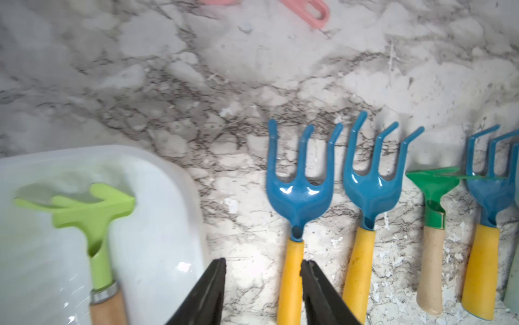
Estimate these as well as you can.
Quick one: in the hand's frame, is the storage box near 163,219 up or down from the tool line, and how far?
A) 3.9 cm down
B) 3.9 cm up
A
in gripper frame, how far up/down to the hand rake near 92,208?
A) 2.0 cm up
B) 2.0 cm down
B
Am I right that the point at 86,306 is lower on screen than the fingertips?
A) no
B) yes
B
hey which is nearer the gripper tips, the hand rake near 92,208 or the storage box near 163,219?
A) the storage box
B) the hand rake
A
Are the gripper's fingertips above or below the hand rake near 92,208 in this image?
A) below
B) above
A
